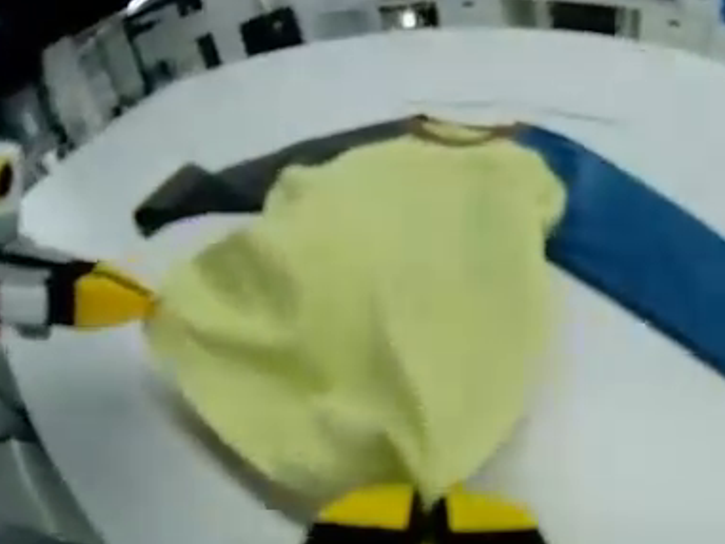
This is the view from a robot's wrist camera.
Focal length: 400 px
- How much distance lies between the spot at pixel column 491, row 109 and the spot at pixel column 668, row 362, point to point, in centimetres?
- approximately 38.6 centimetres
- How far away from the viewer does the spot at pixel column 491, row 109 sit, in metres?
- approximately 0.456 metres
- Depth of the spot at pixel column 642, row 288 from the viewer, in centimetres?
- approximately 20.7 centimetres
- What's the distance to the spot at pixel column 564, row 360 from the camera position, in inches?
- approximately 7.5 inches
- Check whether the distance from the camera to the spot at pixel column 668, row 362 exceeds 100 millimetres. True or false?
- true
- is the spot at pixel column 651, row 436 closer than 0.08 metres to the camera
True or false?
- false
